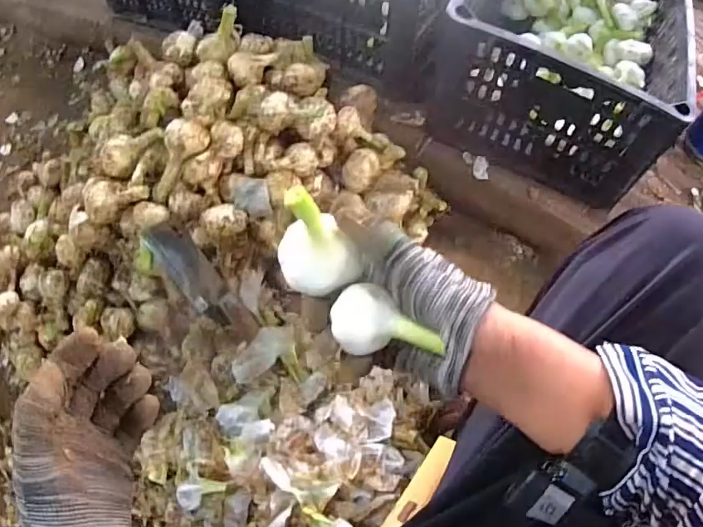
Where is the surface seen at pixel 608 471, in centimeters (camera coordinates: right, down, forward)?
(15.2, 12.2, 25.7)

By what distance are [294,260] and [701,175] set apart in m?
0.74

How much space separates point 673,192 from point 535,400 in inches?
23.60

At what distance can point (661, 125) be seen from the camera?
0.50m

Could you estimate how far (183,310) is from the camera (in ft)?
2.12

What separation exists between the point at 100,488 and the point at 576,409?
291 mm

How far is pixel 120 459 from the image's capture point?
11.56 inches

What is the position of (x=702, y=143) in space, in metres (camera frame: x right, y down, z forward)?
(0.580, -0.216, 0.691)

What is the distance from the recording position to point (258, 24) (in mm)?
736

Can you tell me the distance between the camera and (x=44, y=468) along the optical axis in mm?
222

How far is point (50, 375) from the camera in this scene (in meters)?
0.24

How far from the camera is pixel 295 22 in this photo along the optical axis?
702 millimetres

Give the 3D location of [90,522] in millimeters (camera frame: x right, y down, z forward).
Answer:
(-149, 141, 232)

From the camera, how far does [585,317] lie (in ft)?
1.08

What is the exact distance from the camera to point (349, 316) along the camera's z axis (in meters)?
0.32

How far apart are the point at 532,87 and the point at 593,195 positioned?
0.20m
